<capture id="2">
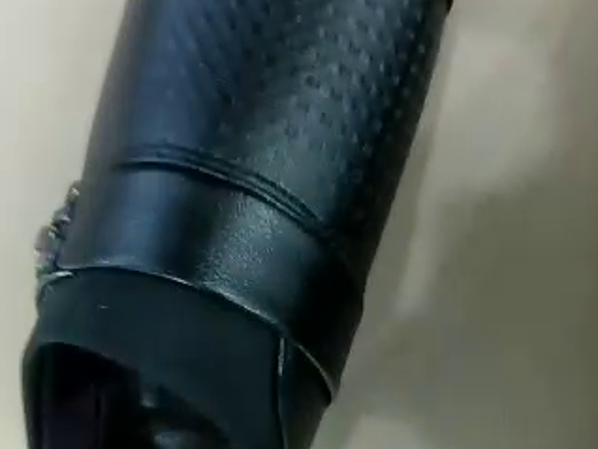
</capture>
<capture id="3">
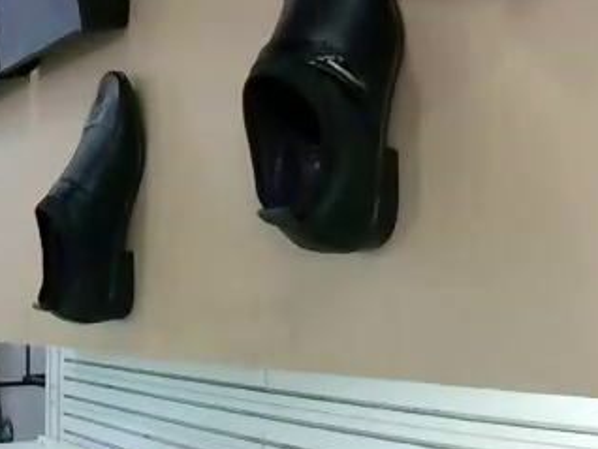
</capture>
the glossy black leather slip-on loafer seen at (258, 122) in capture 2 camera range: 13.6 cm
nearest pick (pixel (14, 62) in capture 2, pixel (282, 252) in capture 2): Pixel (282, 252) in capture 2
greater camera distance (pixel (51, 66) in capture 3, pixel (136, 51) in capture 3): Pixel (51, 66) in capture 3
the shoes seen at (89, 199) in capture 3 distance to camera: 66.2 cm
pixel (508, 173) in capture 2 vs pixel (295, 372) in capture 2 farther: Pixel (508, 173) in capture 2
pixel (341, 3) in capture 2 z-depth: 14.3 cm
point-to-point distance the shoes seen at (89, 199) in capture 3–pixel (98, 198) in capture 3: 1.1 cm
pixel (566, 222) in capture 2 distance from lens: 19.3 cm
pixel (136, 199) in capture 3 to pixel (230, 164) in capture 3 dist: 14.8 cm
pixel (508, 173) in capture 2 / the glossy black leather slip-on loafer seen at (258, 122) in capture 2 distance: 9.0 cm
